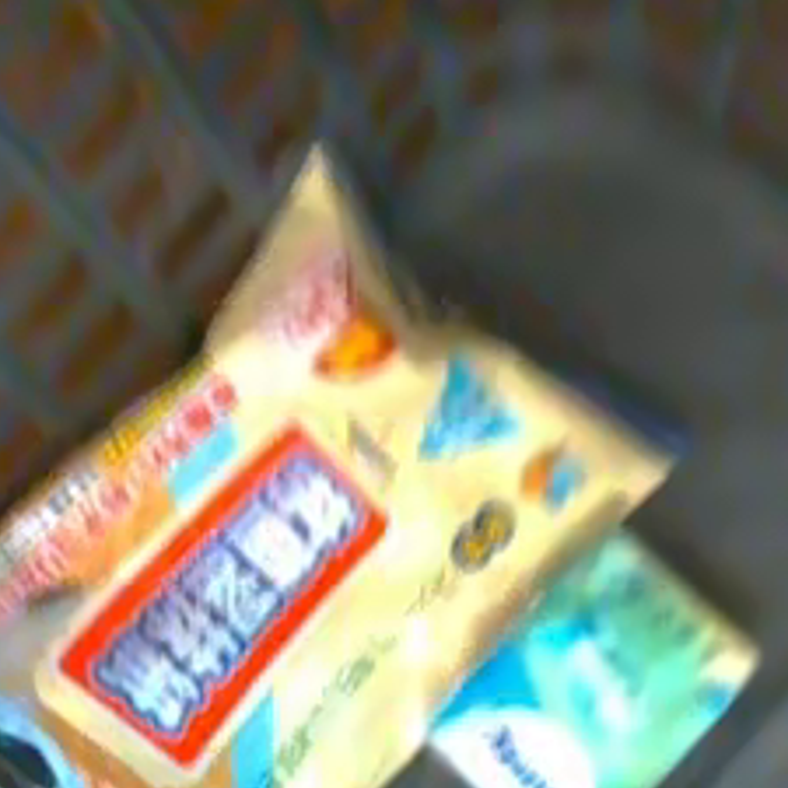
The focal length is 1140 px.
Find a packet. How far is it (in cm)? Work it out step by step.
Position in the image: (152, 695)
Opposite edges: (40, 487), (381, 784)
Size in pixels = √((381 − 40)² + (784 − 487)²) = 452 px
Actual size ≈ 11.7 cm
Distance = focal length × actual size ÷ size in pixels = 1140 × 11.7 ÷ 452 = 29.5 cm
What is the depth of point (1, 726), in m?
0.264
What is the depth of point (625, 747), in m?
0.307
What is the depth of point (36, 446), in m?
0.282
